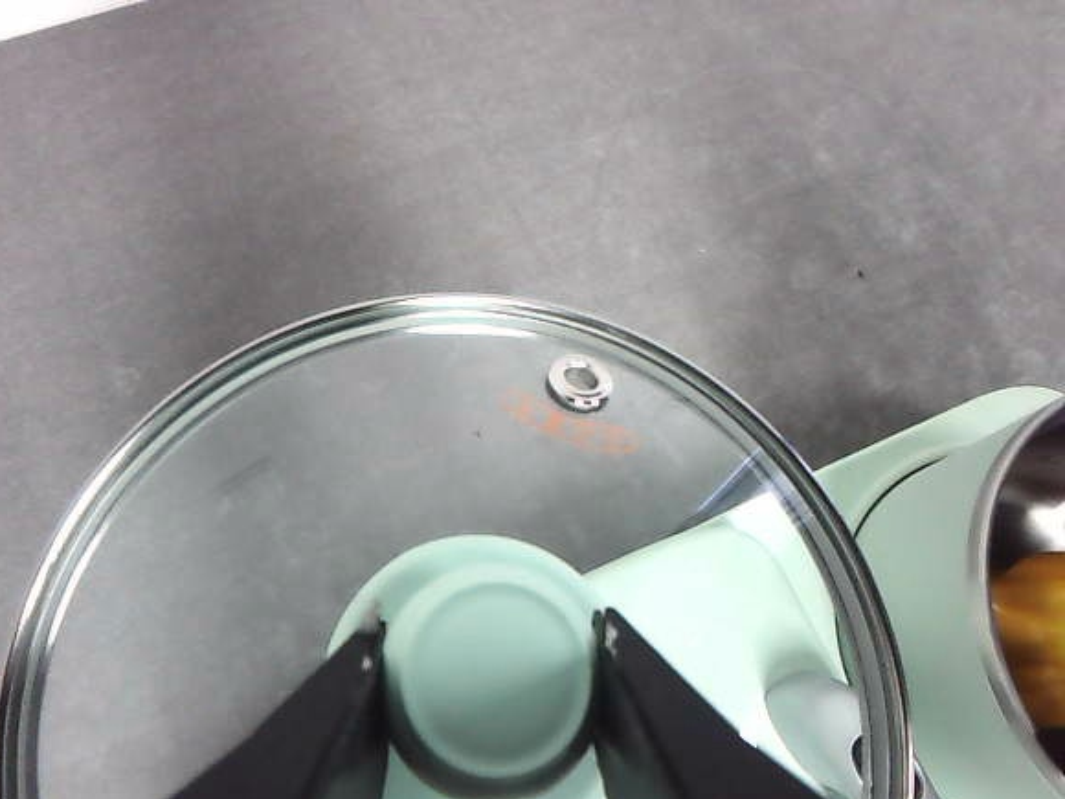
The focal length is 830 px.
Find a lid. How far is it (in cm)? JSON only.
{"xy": [516, 454], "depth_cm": 39.3}
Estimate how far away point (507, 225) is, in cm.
43.3
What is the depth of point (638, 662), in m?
0.102
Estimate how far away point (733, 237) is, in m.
0.443
